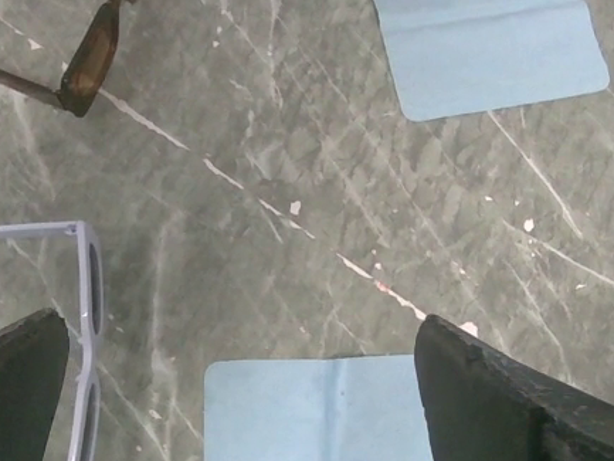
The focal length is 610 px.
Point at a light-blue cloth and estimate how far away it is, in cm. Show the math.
Location: (484, 16)
Edge pixels: (384, 35), (583, 1)
Span in the image = sqrt((583 - 384)**2 + (35 - 1)**2) = 202 px
Actual span ~ 13.9 cm
Distance = focal length * actual span / span in the image = 610 * 13.9 / 202 = 42.0 cm
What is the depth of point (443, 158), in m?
0.380
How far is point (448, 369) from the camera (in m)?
0.122
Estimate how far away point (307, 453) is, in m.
0.338
